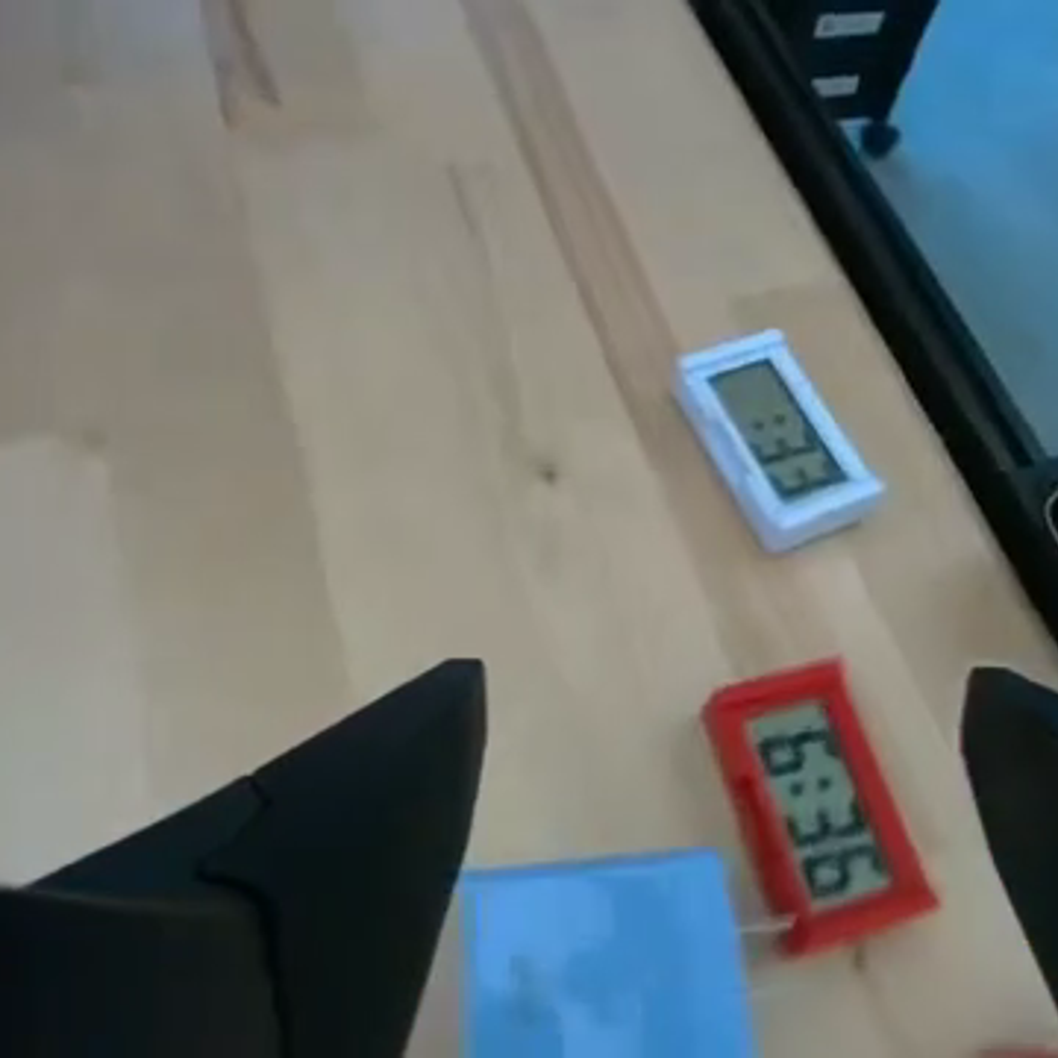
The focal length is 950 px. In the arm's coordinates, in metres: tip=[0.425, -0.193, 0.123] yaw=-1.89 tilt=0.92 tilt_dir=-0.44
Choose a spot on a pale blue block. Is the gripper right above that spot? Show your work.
Pale blue block: at (601, 947)
Going straight down, the gripper lands at: (603, 891)
Gap right in the picture: about -0.001 m
Gap up in the picture: about -0.011 m
Picture right, in the arm's axes = (cos(yaw), sin(yaw)) = (cos(-1.89), sin(-1.89)) = (-0.314, -0.949)
Picture up, in the arm's axes = (-sin(yaw), cos(yaw)) = (0.949, -0.314)
Move = gap right * picture right + gap up * picture up = -0.001 * (-0.314, -0.949) + (-0.011) * (0.949, -0.314) = (-0.010, 0.004) m
New position = tip + move = (0.425, -0.193) + (-0.010, 0.004) = (0.415, -0.189) m
Distance to move = sqrt((-0.010)^2 + 0.004^2) = 0.011 m
Lined up (within 0.02 m)? 0.011 < 0.02, so yes
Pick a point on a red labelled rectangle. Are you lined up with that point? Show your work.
Red labelled rectangle: at (815, 800)
Going straight down, the gripper lands at: (603, 891)
Gap right in the picture: about 0.051 m
Gap up in the picture: about 0.025 m
Picture right, in the arm's axes = (cos(yaw), sin(yaw)) = (cos(-1.89), sin(-1.89)) = (-0.314, -0.949)
Picture up, in the arm's axes = (-sin(yaw), cos(yaw)) = (0.949, -0.314)
Move = gap right * picture right + gap up * picture up = 0.051 * (-0.314, -0.949) + 0.025 * (0.949, -0.314) = (0.008, -0.056) m
New position = tip + move = (0.425, -0.193) + (0.008, -0.056) = (0.433, -0.249) m
Distance to move = sqrt(0.008^2 + (-0.056)^2) = 0.057 m
Lined up (within 0.02 m)? 0.057 >= 0.02, so no
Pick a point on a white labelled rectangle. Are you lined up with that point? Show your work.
White labelled rectangle: at (777, 442)
Going straight down, the gripper lands at: (603, 891)
Gap right in the picture: about 0.049 m
Gap up in the picture: about 0.127 m
Picture right, in the arm's axes = (cos(yaw), sin(yaw)) = (cos(-1.89), sin(-1.89)) = (-0.314, -0.949)
Picture up, in the arm's axes = (-sin(yaw), cos(yaw)) = (0.949, -0.314)
Move = gap right * picture right + gap up * picture up = 0.049 * (-0.314, -0.949) + 0.127 * (0.949, -0.314) = (0.105, -0.086) m
New position = tip + move = (0.425, -0.193) + (0.105, -0.086) = (0.530, -0.279) m
Distance to move = sqrt(0.105^2 + (-0.086)^2) = 0.136 m
Lined up (within 0.02 m)? 0.136 >= 0.02, so no
